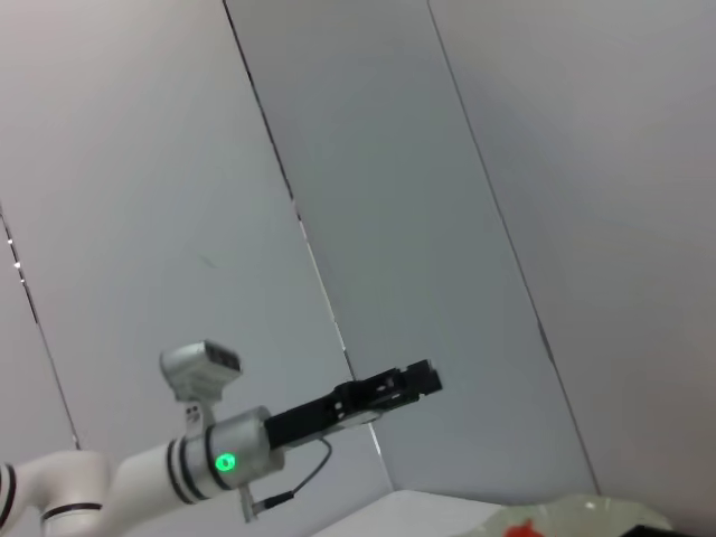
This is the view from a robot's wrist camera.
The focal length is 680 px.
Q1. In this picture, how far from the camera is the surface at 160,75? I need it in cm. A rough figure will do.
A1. 100 centimeters.

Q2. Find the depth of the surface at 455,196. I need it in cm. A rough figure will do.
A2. 80 centimeters.

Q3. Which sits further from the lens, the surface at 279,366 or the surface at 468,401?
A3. The surface at 279,366.

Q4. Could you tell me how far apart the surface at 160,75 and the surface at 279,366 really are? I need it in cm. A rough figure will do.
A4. 46 centimeters.

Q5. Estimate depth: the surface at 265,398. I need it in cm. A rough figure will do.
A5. 99 centimeters.

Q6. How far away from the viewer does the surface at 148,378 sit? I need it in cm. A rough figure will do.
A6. 92 centimeters.

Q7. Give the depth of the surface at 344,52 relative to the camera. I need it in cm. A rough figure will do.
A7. 89 centimeters.

